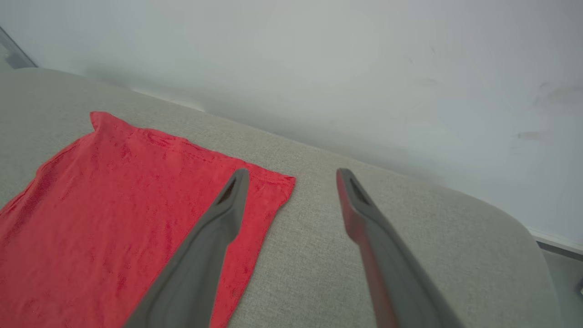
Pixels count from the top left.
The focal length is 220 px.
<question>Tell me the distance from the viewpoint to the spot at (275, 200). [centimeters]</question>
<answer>About 29.3 centimeters</answer>
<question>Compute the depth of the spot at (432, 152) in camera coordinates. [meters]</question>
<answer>About 0.484 meters</answer>
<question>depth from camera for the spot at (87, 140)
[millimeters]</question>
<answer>About 331 millimeters</answer>
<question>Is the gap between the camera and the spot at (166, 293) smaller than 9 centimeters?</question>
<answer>Yep</answer>
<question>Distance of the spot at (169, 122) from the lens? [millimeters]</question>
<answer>About 370 millimeters</answer>
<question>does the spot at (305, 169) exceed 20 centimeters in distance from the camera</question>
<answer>Yep</answer>
